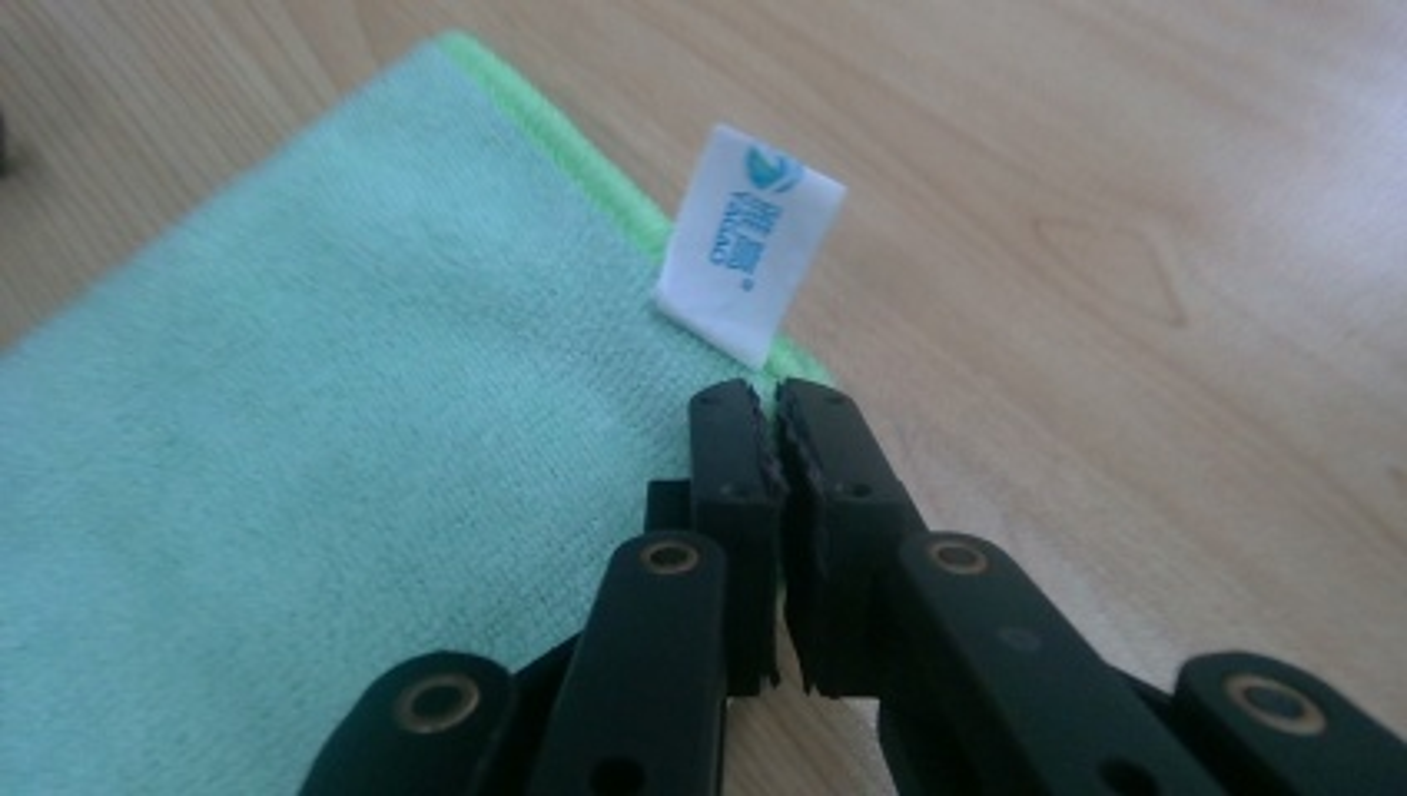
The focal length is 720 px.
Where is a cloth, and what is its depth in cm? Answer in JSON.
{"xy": [300, 432], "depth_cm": 10.4}
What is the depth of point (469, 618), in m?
0.094
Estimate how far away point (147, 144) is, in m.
0.150
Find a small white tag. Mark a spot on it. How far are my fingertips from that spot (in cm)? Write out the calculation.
Where the fingertips would meet: pixel (758, 453), depth: about 11.2 cm
Small white tag: pixel (751, 243), depth: about 10.0 cm
Forward = object depth - fingertip depth = 10.0 - 11.2 = -1.2 cm
Right of the fingertips: about -0.2 cm
Down from the fingertips: about -3.0 cm
Total distance = sqrt(forward^2 + right^2 + down^2) = sqrt((-1.2)^2 + (-0.2)^2 + (-3.0)^2) = 3.2 cm
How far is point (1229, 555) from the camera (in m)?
0.113
